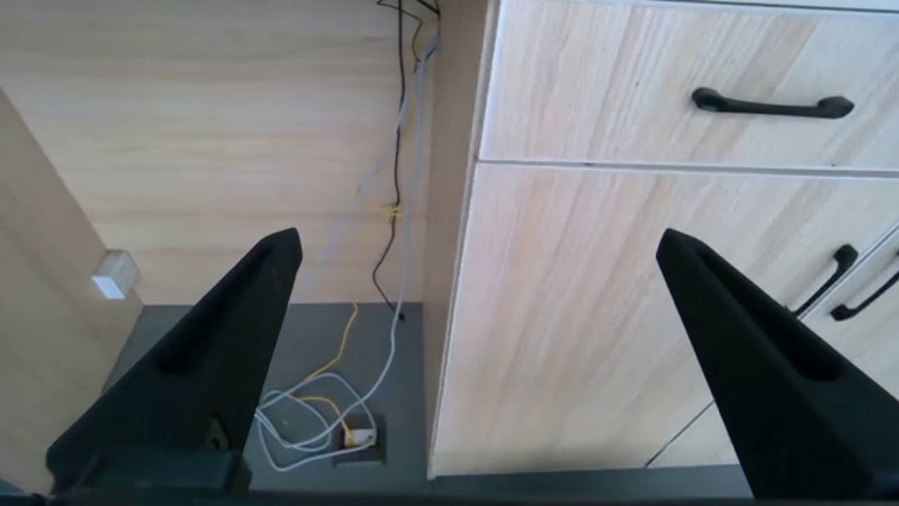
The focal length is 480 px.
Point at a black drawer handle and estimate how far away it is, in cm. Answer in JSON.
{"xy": [773, 104], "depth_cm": 34.5}
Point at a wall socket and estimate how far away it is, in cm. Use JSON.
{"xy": [113, 274], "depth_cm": 107.1}
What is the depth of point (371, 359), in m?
1.188
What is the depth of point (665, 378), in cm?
63.3
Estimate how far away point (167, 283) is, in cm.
121.5
